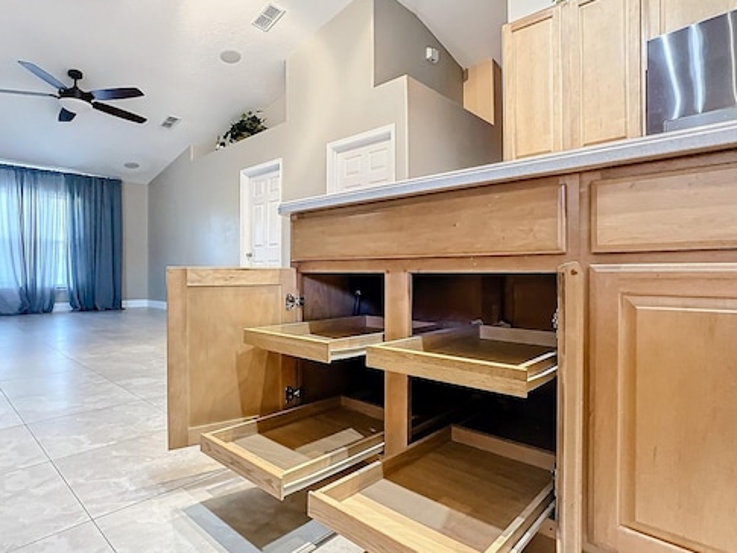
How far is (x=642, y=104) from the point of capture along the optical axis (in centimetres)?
220

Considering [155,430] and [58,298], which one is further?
[58,298]

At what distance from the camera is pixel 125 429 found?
1931 mm

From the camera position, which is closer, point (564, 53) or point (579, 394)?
point (579, 394)

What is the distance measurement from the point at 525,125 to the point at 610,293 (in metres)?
2.11

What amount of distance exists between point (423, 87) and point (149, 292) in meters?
6.98

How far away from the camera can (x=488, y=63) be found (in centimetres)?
452

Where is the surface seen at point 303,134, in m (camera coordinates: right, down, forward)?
(-0.72, -1.54, 4.42)

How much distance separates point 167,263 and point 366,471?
7.36 meters

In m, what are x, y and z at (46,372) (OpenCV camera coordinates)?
(-2.32, 0.69, 2.89)

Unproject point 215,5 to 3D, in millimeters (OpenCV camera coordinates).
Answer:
(-1490, -2623, 3859)

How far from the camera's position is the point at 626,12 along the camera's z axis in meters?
2.25

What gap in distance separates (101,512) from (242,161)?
15.6 ft

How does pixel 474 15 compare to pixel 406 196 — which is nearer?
pixel 406 196

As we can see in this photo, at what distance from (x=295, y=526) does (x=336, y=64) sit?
396 centimetres

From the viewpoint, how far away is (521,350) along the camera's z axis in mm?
1260

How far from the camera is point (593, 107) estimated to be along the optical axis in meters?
2.36

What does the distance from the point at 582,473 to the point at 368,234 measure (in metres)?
0.78

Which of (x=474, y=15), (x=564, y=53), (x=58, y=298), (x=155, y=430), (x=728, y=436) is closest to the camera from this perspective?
(x=728, y=436)

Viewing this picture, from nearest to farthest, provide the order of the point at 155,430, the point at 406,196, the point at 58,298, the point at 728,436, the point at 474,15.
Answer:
1. the point at 728,436
2. the point at 406,196
3. the point at 155,430
4. the point at 474,15
5. the point at 58,298

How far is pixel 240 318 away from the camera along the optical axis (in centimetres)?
141

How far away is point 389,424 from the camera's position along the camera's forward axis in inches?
49.3

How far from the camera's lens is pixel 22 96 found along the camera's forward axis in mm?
4839
